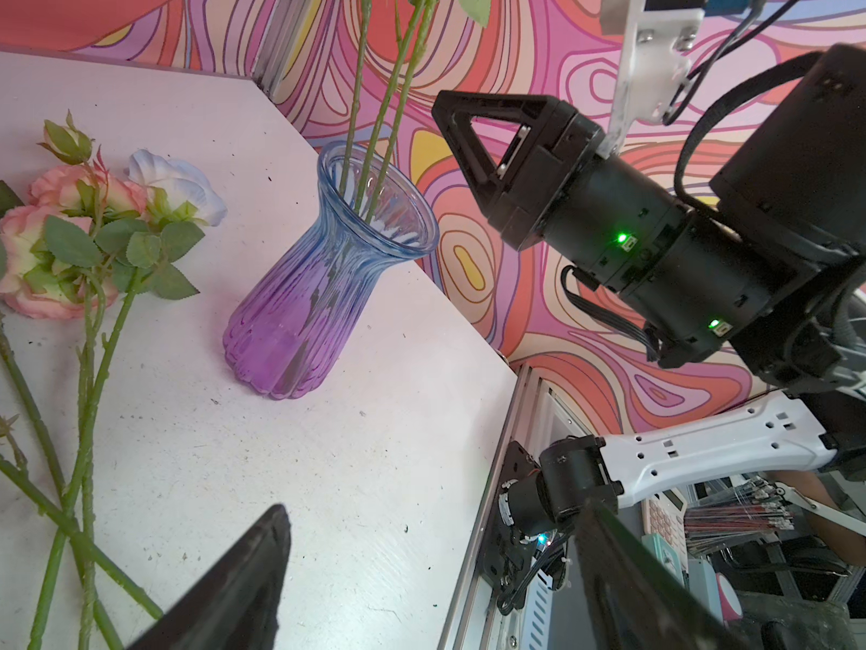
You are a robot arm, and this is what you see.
Query: Assuming the camera doesn't move, which way should the vase be pushed sideways so it sits in the horizontal centre of the image?
Result: Right
Query: Along the camera's axes, how far is it from the green stem at x=365, y=179 to the vase at x=293, y=323 in each of left/right, up/down and forward/back?
Result: Left by 6.6 cm; down by 10.0 cm; forward by 3.4 cm
